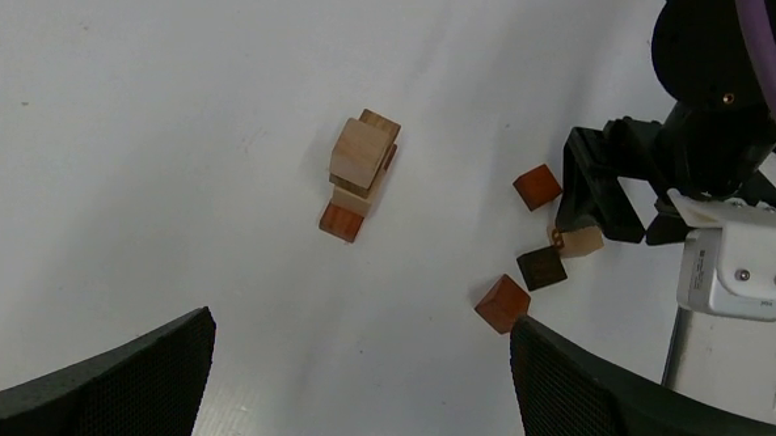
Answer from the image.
what's the side-to-side gap from the fingers to the loose blocks at pixel (501, 303)
[inches] Answer: 3.8in to the right or so.
